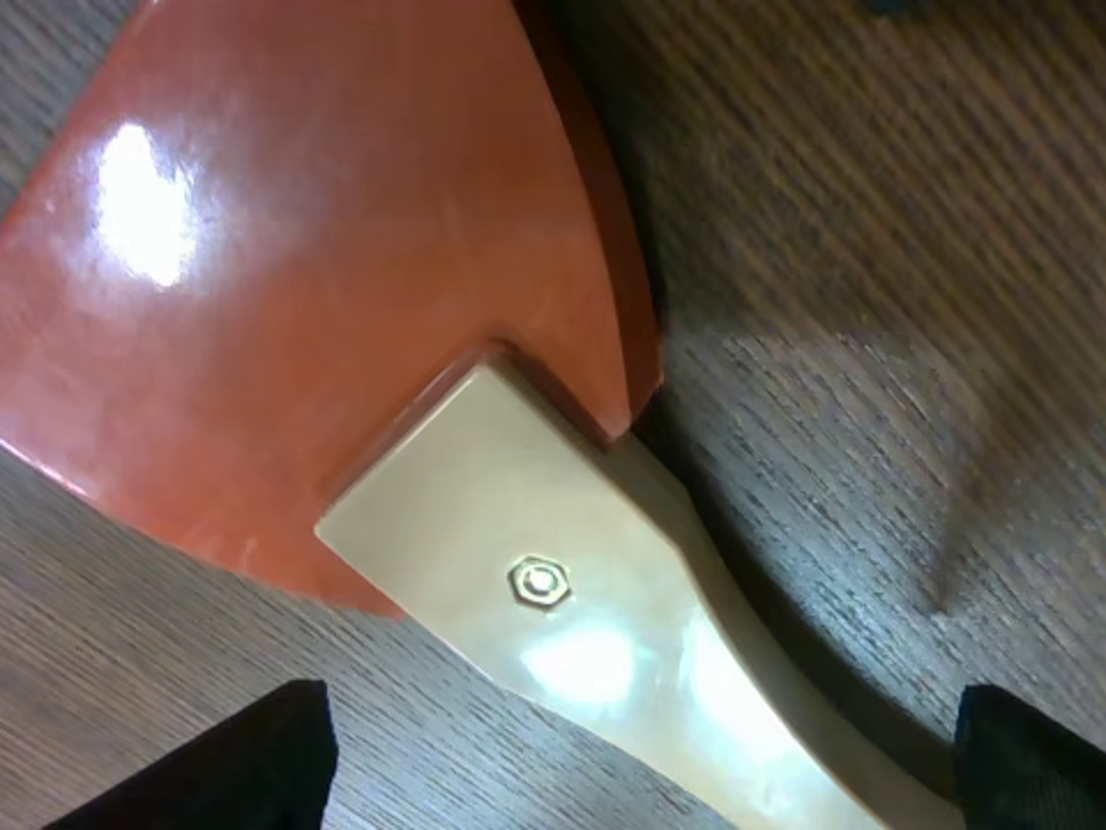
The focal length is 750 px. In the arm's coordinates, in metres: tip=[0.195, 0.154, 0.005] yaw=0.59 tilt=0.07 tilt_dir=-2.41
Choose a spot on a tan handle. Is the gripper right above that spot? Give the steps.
Tan handle: at (584, 623)
Going straight down, the gripper lands at: (644, 684)
Gap right in the picture ≈ -0.007 m
Gap up in the picture ≈ 0.009 m
Picture right, in the arm's axes = (cos(yaw), sin(yaw)) = (cos(0.59), sin(0.59)) = (0.831, 0.556)
Picture up, in the arm's axes = (-sin(yaw), cos(yaw)) = (-0.556, 0.831)
Move = gap right × picture right + gap up × picture up = -0.007 × (0.831, 0.556) + 0.009 × (-0.556, 0.831) = (-0.011, 0.004) m
Goal = tip + move = (0.195, 0.154) + (-0.011, 0.004) = (0.184, 0.158) m
Distance to move = √((-0.011)² + 0.004²) = 0.012 m
Lined up (within 0.02 m)? 0.012 < 0.02, so yes
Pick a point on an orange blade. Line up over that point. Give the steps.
Orange blade: at (284, 275)
Going straight down, the gripper lands at: (644, 684)
Gap right in the picture ≈ -0.039 m
Gap up in the picture ≈ 0.051 m
Picture right, in the arm's axes = (cos(yaw), sin(yaw)) = (cos(0.59), sin(0.59)) = (0.831, 0.556)
Picture up, in the arm's axes = (-sin(yaw), cos(yaw)) = (-0.556, 0.831)
Move = gap right × picture right + gap up × picture up = -0.039 × (0.831, 0.556) + 0.051 × (-0.556, 0.831) = (-0.061, 0.021) m
Goal = tip + move = (0.195, 0.154) + (-0.061, 0.021) = (0.134, 0.175) m
Distance to move = √((-0.061)² + 0.021²) = 0.065 m
Lined up to begin with (within 0.02 m)? 0.065 ≥ 0.02, so no
